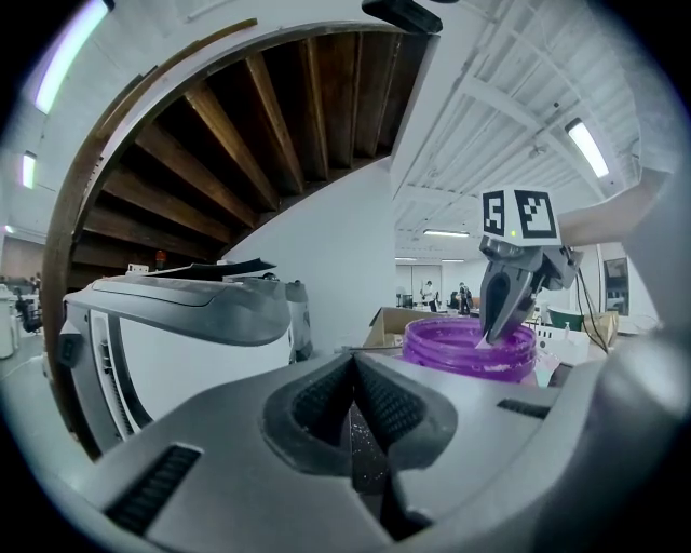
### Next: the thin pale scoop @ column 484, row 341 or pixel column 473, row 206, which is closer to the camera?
The thin pale scoop @ column 484, row 341.

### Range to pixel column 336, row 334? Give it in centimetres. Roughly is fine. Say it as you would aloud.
One hundred fifty-two centimetres.

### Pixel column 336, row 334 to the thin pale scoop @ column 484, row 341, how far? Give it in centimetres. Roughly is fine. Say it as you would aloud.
One hundred forty-six centimetres.

